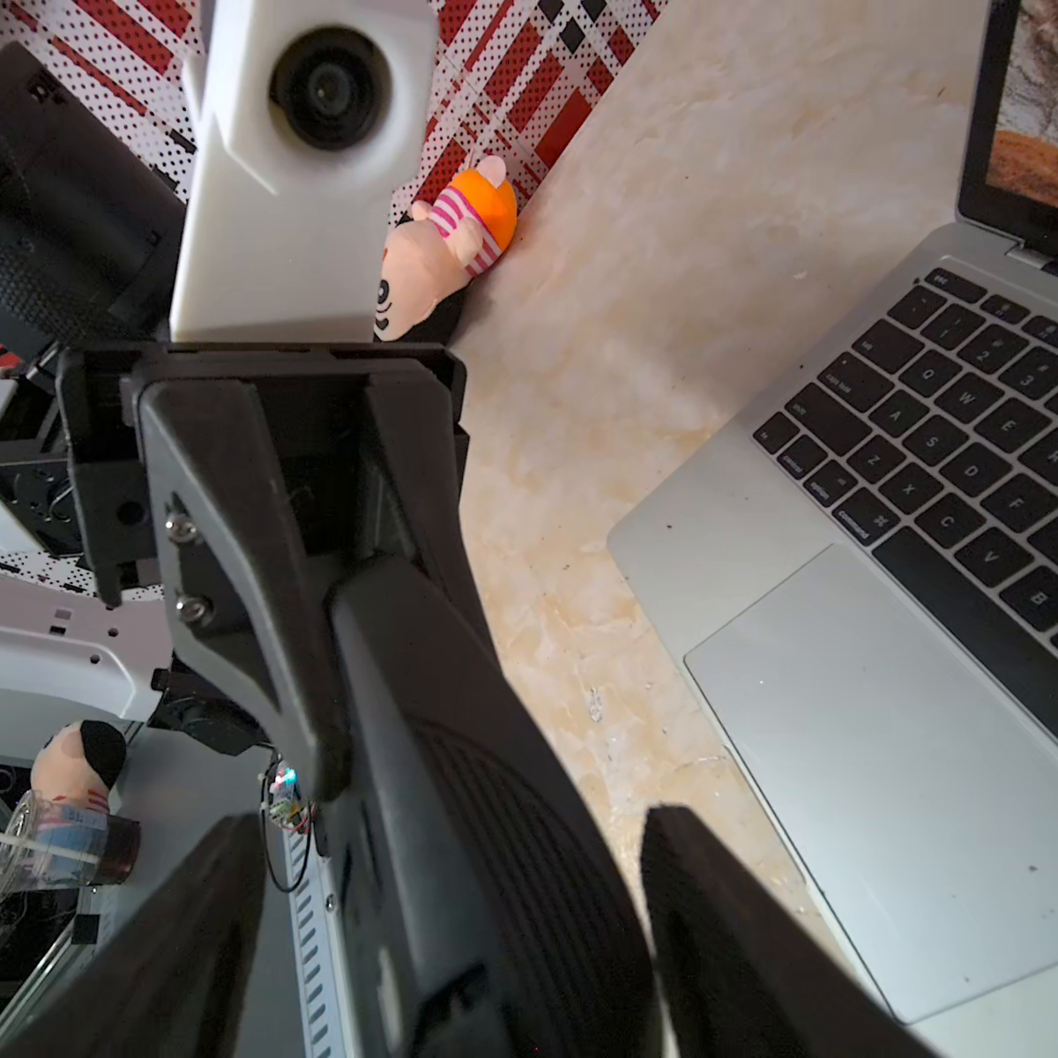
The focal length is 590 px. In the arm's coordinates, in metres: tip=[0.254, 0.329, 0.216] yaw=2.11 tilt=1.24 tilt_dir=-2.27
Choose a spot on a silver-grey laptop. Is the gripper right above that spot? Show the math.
Silver-grey laptop: pixel (960, 567)
Going straight down, the gripper lands at: (837, 937)
Error right in the picture: about 0.082 m
Error up in the picture: about 0.104 m
Picture right, in the arm's axes = (cos(yaw), sin(yaw)) = (cos(2.11), sin(2.11)) = (-0.513, 0.858)
Picture up, in the arm's axes = (-sin(yaw), cos(yaw)) = (-0.858, -0.513)
Move = error right * picture right + error up * picture up = 0.082 * (-0.513, 0.858) + 0.104 * (-0.858, -0.513) = (-0.131, 0.017) m
Goal = tip + move = (0.254, 0.329) + (-0.131, 0.017) = (0.123, 0.346) m
Length of the move = sqrt((-0.131)^2 + 0.017^2) = 0.132 m
Lined up (within 0.02 m)? 0.132 >= 0.02, so no
